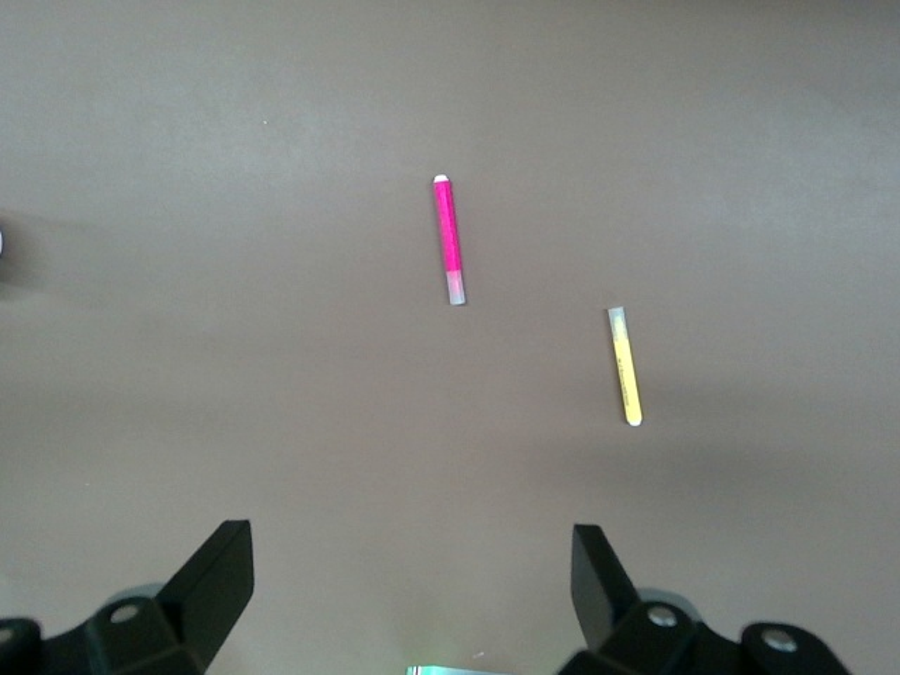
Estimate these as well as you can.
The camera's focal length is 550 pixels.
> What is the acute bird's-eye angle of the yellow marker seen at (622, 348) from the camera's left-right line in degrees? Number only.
77
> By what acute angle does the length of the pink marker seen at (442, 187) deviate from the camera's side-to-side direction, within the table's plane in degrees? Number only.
83
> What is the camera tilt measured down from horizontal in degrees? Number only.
80
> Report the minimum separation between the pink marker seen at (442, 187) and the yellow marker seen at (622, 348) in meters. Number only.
0.153
